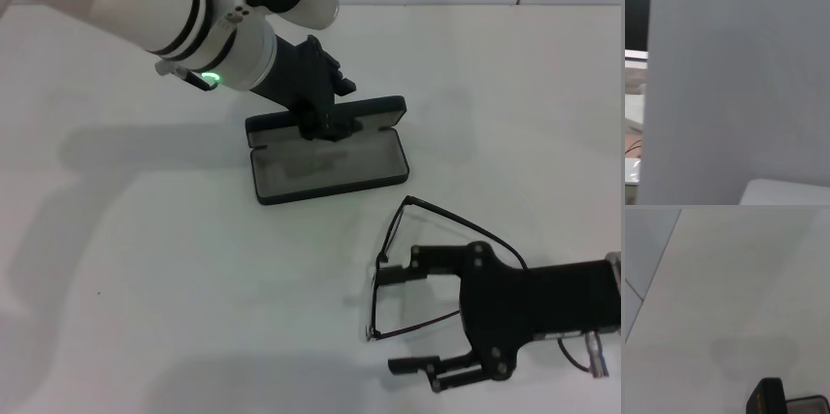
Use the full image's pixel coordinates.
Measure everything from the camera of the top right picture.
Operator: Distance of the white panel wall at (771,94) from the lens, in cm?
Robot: ~76.5 cm.
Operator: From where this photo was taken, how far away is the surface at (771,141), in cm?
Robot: ~77.7 cm.
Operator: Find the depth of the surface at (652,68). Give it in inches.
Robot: ~31.1 in.
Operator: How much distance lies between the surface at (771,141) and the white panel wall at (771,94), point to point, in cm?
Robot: ~7.9 cm.
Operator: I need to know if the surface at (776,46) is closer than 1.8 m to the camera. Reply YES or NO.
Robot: YES.
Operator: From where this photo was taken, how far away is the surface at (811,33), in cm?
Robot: ~73.8 cm.
